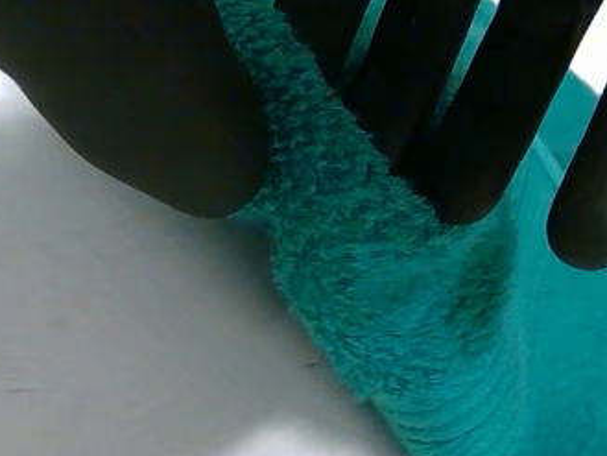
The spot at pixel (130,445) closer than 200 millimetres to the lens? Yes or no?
Yes.
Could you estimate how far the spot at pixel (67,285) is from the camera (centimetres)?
14.0 centimetres.
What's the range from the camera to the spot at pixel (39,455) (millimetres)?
124 millimetres.
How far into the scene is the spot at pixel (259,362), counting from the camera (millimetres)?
154 millimetres.
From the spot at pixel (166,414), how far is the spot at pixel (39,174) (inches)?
2.1 inches.
